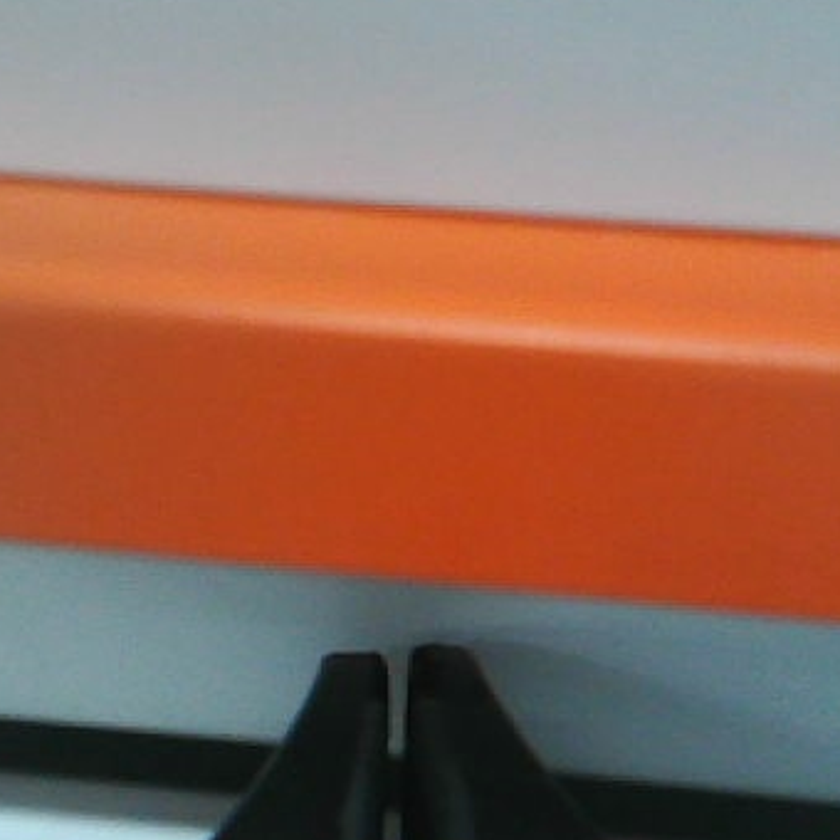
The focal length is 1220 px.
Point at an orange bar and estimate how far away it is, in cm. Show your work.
Location: (678, 416)
Edges: (382, 575), (409, 213)
Size in pixels = √((409 - 382)² + (575 - 213)²) = 363 px
Real size ≈ 3.1 cm
Depth = focal length · real size / size in pixels = 1220 · 3.1 / 363 = 10.4 cm
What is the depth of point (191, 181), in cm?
10.9
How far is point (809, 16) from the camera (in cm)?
9.7
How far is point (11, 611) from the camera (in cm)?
12.8
